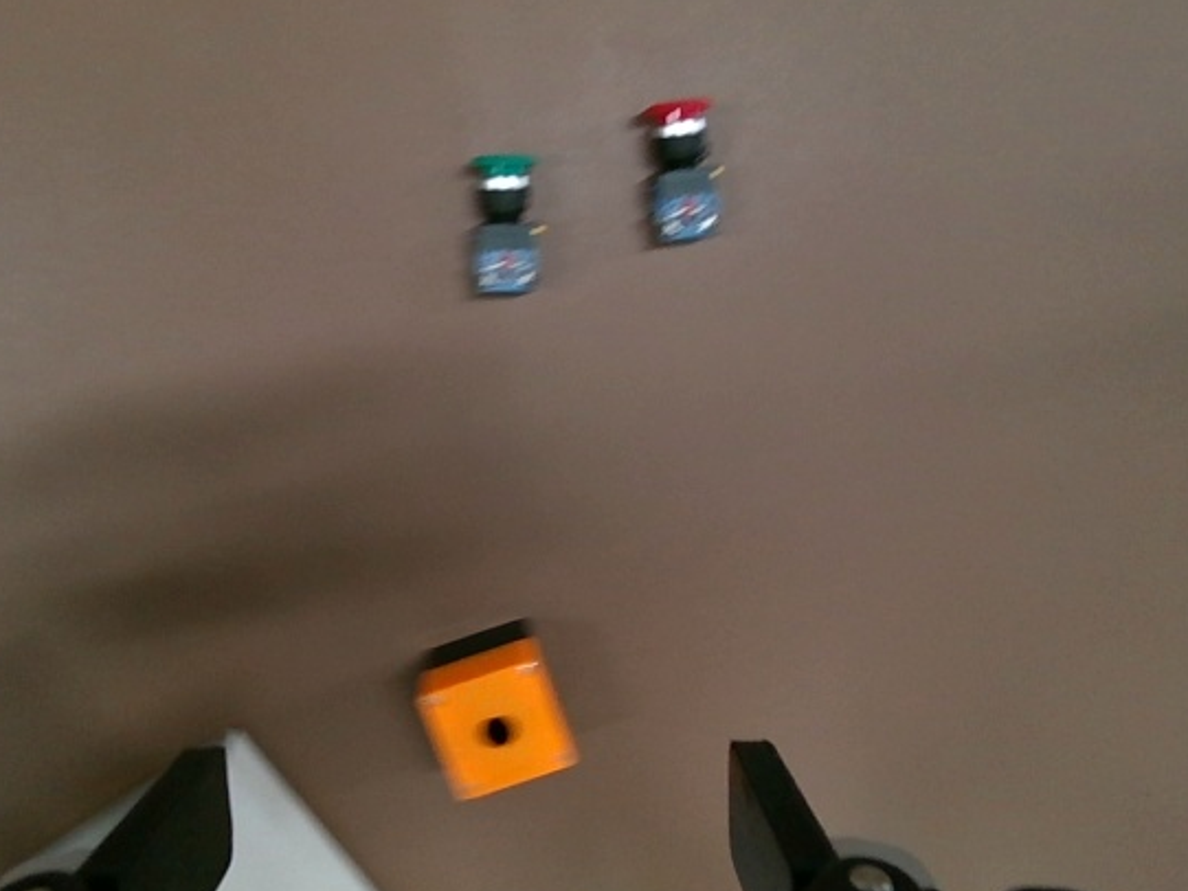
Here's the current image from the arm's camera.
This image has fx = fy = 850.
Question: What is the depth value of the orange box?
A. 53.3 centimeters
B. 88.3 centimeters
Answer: A

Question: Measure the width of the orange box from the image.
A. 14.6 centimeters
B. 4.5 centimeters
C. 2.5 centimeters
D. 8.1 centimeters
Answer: D

